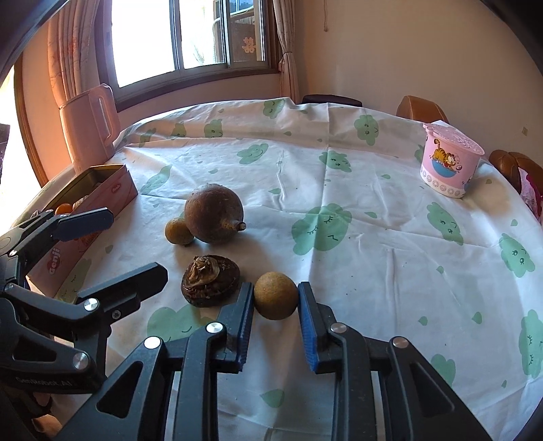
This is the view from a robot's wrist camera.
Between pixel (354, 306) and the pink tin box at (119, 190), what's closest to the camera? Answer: pixel (354, 306)
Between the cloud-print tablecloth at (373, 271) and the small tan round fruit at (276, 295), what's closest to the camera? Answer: the small tan round fruit
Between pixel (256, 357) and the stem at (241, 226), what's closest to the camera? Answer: pixel (256, 357)
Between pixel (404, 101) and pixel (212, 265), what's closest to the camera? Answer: pixel (212, 265)
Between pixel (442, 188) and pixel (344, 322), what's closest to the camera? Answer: pixel (344, 322)
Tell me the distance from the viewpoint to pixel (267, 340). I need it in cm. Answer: 11.2 centimetres
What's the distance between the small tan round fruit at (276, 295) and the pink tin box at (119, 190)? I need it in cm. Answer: 24.0 centimetres
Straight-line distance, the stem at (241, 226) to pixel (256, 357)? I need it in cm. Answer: 8.5 centimetres
